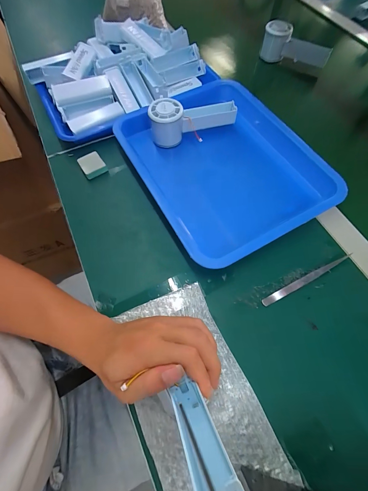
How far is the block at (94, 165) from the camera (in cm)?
40.8
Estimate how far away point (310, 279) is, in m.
0.316
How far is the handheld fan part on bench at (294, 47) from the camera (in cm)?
53.3
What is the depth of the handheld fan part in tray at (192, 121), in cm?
41.5
